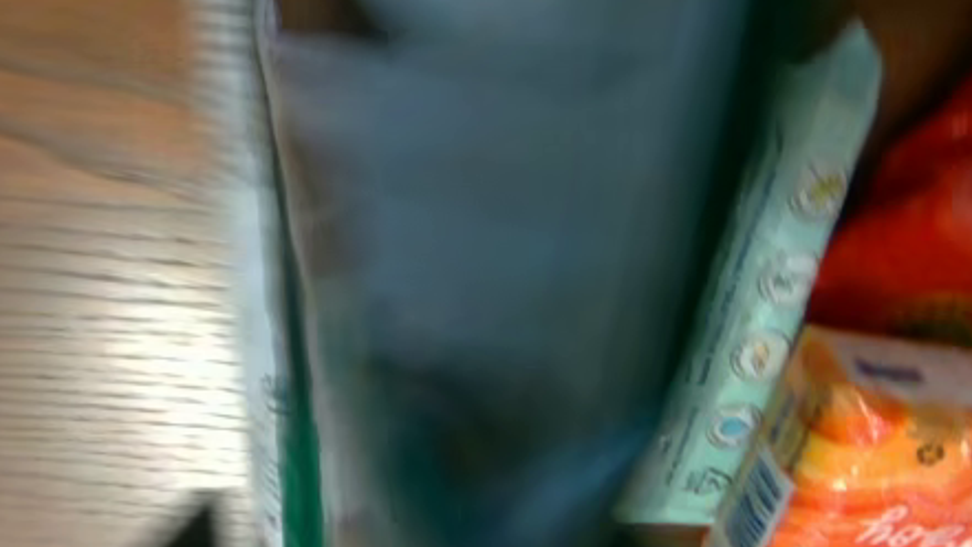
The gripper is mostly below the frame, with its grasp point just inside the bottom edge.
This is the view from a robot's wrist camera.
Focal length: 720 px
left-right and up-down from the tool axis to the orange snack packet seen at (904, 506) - Right 10.8 centimetres; down 3.2 centimetres
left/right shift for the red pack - Right 12.3 centimetres
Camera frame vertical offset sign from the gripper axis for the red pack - Up
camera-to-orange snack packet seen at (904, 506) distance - 14.6 centimetres
